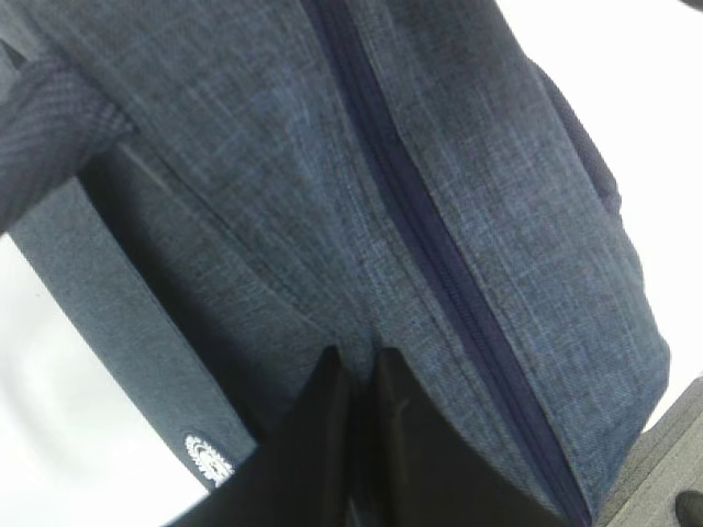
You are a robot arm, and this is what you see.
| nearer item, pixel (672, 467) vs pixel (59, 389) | pixel (59, 389) |
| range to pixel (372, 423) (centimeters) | 10 |
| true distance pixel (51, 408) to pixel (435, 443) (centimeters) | 21 |
